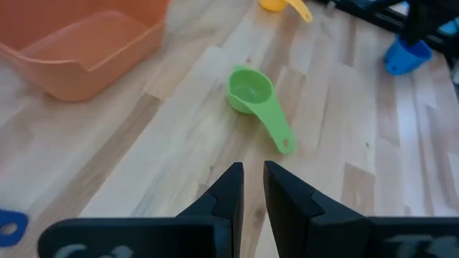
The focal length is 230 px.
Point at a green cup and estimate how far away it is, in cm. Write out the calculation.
Position in the image: (251, 89)
Endpoints: (231, 74), (292, 132)
Size in the image = sqrt((292 - 231)^2 + (132 - 74)^2) = 84 px
Physical size: about 12.0 cm
Distance = focal length * physical size / size in the image = 230 * 12.0 / 84 = 32.9 cm
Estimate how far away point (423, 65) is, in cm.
55.0
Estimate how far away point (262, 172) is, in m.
0.298
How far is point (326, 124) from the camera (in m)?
0.373
